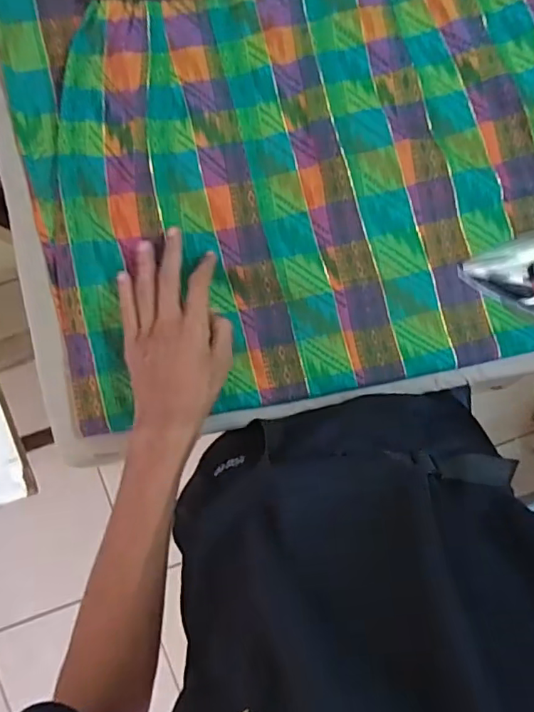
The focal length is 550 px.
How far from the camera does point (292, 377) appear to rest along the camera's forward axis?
53.8 centimetres

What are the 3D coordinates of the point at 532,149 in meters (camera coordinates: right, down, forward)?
(0.266, -0.205, 0.527)

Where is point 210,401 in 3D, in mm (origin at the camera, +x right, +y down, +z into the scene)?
(-47, 41, 485)

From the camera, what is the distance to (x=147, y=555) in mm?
432

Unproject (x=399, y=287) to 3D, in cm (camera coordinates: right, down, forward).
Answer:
(13.5, -6.8, 53.9)

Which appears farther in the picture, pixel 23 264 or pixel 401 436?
pixel 23 264

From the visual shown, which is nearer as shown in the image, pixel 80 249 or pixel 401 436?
pixel 401 436

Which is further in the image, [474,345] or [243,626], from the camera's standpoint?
[474,345]

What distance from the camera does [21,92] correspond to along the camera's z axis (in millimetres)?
559

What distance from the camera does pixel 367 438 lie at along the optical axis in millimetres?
463

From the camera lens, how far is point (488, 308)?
1.782 ft

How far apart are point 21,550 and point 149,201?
1.246 meters

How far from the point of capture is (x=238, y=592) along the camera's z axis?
0.353 metres

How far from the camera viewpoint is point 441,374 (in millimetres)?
547

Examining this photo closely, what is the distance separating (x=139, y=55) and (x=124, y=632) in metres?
0.506

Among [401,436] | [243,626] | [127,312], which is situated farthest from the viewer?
[127,312]

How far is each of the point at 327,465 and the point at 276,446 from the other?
0.168 ft

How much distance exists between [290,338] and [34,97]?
0.345 metres

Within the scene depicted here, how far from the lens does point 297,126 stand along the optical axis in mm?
544

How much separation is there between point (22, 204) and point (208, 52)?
0.237 meters

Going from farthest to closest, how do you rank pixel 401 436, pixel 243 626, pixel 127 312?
pixel 127 312
pixel 401 436
pixel 243 626

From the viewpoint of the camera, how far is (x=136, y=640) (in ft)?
1.337

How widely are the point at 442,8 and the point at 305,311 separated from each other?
0.321 metres
